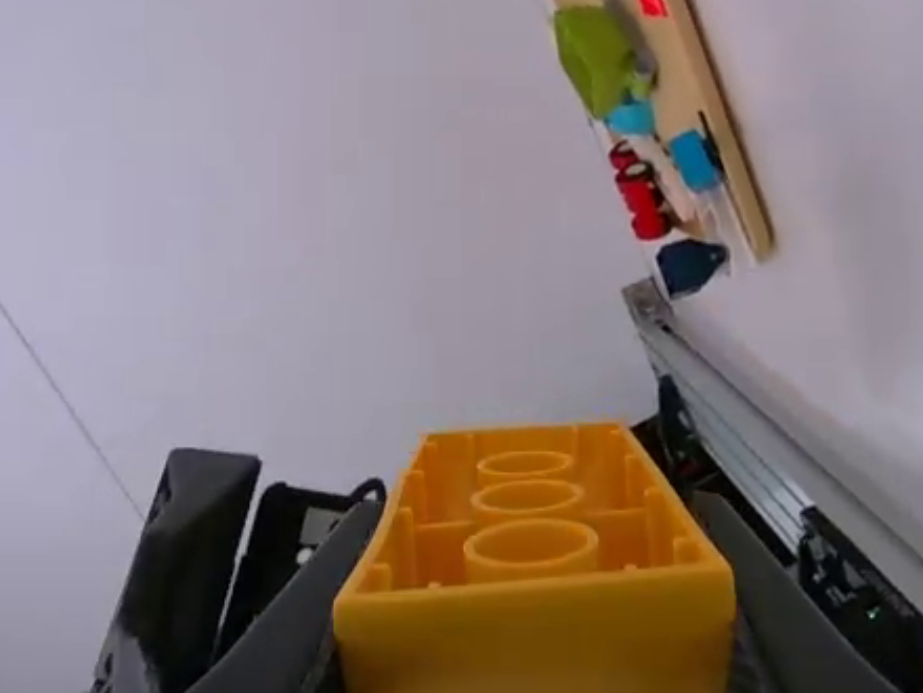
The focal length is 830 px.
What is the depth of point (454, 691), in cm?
7.4
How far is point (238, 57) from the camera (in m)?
0.77
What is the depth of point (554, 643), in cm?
7.3
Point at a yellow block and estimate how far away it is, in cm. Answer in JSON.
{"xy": [538, 584], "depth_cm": 7.3}
